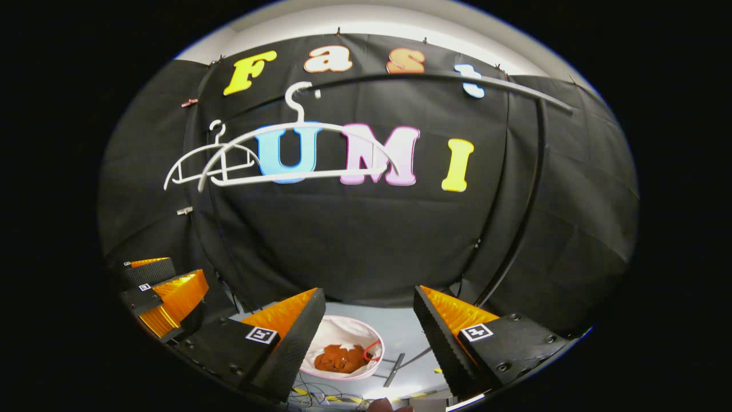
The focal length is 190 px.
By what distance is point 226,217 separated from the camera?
30.26 inches

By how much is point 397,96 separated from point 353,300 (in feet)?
4.484

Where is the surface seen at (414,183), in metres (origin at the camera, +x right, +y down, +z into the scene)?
(0.221, -0.146, 0.827)

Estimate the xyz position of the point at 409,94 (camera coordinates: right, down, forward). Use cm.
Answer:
(19.7, -62.1, 68.7)

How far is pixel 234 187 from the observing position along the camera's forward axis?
73.6 cm

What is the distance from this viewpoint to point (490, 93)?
26.98 inches

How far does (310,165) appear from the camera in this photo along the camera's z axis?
2.455ft

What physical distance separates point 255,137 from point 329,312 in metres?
1.278

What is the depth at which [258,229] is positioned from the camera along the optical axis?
0.832 m

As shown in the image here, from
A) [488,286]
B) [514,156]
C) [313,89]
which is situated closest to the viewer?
[313,89]

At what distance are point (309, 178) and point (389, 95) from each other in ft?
1.886

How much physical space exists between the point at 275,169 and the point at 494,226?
123.3cm

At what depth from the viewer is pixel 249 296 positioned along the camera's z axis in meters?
0.955

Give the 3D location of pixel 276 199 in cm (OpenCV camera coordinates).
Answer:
(-42.8, -6.2, 79.0)

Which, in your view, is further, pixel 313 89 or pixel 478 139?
pixel 478 139

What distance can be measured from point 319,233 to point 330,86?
771 millimetres

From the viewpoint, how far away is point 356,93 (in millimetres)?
663

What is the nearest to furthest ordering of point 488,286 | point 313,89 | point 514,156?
1. point 313,89
2. point 514,156
3. point 488,286

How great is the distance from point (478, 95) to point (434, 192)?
70.9 cm

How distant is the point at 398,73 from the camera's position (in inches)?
6.45

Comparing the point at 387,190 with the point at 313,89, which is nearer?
the point at 313,89

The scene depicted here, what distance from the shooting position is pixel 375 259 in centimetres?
97.3
